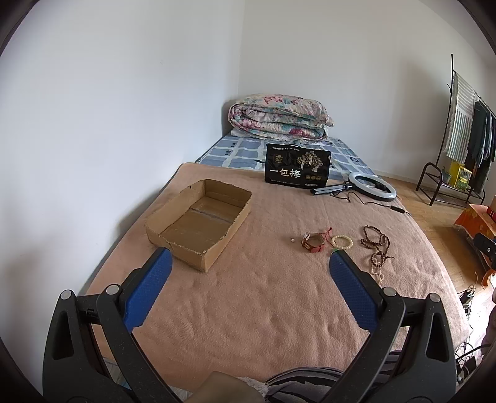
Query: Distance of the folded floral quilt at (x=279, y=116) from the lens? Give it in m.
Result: 1.249 meters
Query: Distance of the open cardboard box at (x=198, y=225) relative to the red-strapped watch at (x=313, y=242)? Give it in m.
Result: 0.299 meters
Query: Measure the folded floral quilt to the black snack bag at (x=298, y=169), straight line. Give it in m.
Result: 0.734 meters
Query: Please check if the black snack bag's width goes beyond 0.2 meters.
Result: Nope
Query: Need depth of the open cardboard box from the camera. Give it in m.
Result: 0.481 meters
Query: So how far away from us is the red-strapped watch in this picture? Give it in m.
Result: 0.458 meters
